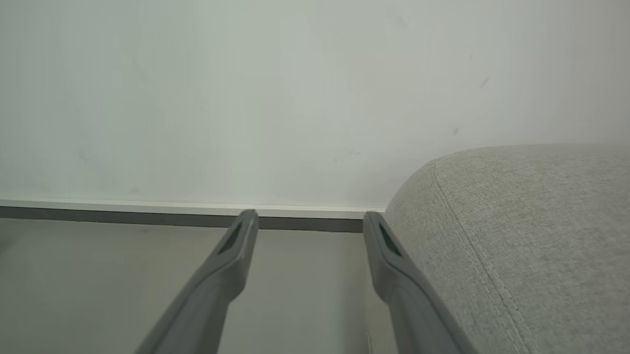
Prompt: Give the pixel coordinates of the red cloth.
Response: Not in this picture.

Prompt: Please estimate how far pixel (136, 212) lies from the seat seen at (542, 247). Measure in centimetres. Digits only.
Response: 76.1

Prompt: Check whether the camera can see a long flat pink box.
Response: No.

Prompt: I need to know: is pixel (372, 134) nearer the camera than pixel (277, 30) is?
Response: No.

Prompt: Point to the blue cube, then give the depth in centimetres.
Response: Not in frame.

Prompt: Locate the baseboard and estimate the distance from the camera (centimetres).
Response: (127, 207), 64.1cm

